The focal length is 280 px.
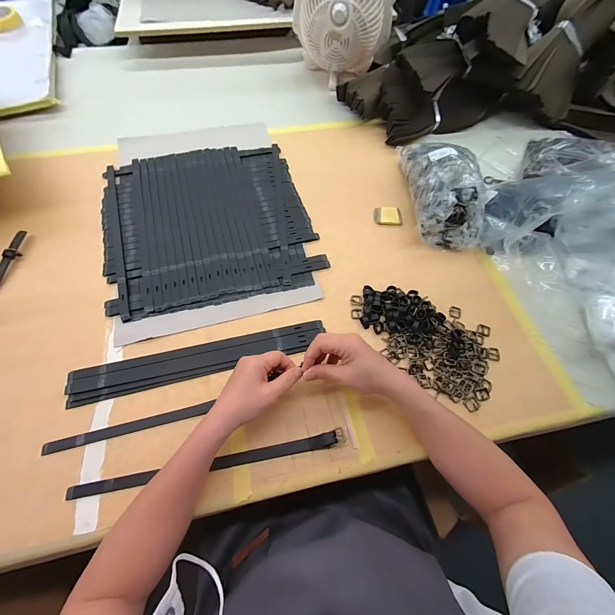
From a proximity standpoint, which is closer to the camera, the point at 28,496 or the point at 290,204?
the point at 28,496

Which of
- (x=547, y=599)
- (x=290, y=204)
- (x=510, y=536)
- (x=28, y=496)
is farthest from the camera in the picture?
(x=290, y=204)

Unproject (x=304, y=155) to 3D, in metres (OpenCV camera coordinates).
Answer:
(-0.007, -0.377, 0.698)

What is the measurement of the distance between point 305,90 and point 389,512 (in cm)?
107.1

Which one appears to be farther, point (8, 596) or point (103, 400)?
point (8, 596)

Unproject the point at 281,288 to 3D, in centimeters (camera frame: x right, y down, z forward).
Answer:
(-4.9, -3.5, 52.7)

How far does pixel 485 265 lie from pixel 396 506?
1.602 feet

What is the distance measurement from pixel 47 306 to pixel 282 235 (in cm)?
43.7

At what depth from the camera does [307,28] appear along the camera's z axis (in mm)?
742

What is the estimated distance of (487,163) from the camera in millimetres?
713

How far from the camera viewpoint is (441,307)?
0.52 m

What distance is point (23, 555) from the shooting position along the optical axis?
349 millimetres

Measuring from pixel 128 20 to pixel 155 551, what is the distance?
4.098ft

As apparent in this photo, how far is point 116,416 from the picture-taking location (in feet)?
1.39

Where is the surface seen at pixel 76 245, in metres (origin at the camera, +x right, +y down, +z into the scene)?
(-0.449, -0.119, 0.546)

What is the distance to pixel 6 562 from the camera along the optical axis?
1.138ft

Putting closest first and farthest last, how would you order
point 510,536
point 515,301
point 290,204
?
point 510,536
point 515,301
point 290,204

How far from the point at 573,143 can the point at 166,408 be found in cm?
100.0

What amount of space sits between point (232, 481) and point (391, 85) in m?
0.93

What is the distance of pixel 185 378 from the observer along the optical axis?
459mm

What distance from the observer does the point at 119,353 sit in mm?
463

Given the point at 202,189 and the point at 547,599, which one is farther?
the point at 202,189

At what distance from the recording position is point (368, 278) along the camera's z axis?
0.55 metres
